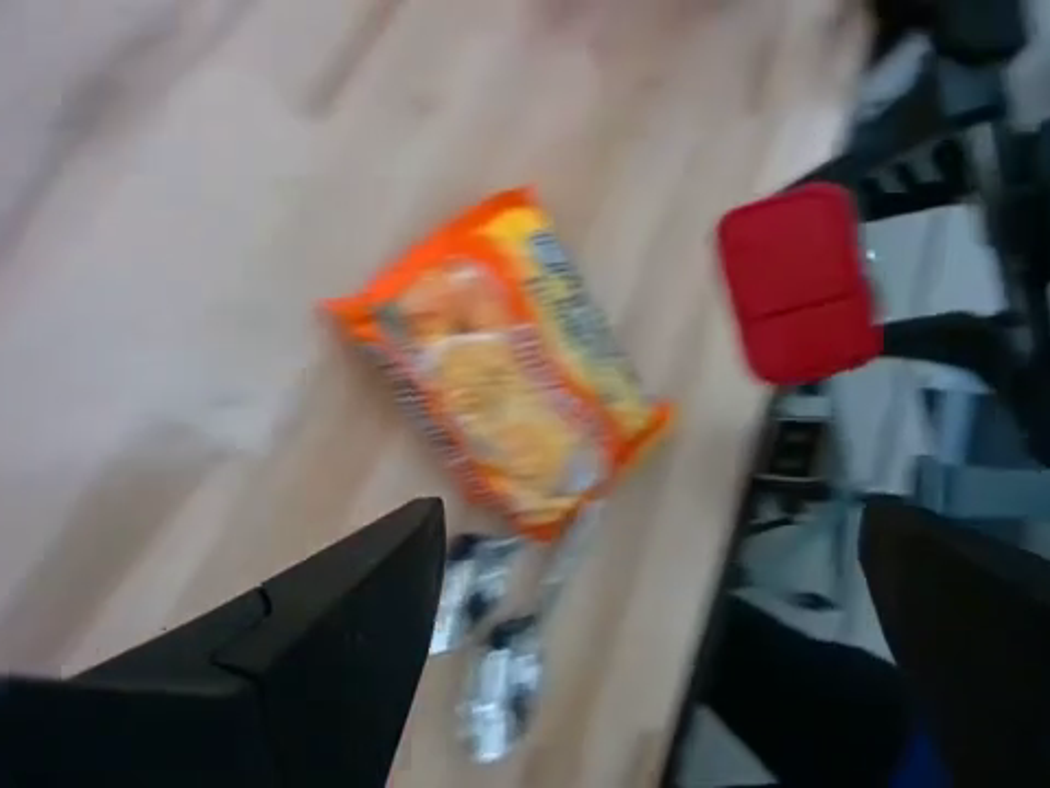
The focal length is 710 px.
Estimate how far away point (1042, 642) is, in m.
0.069
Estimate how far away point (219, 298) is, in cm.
25.6
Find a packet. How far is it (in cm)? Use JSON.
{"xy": [482, 329], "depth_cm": 29.4}
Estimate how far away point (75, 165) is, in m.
0.229
